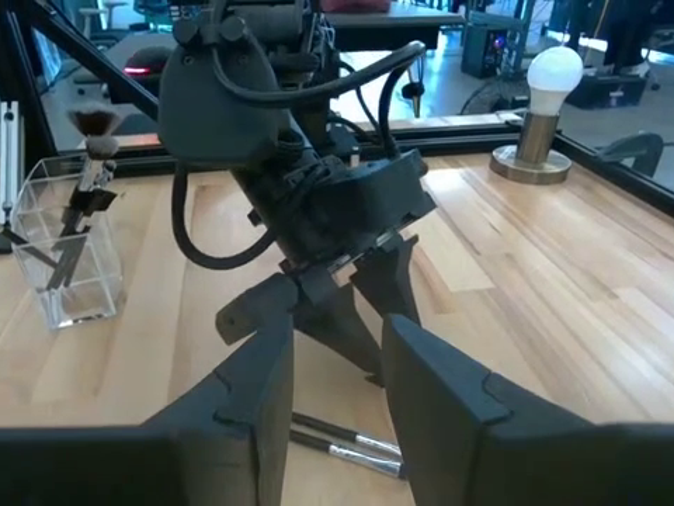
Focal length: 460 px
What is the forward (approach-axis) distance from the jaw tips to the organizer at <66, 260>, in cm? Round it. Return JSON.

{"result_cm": 24}

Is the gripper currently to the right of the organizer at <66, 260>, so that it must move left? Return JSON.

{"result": true}

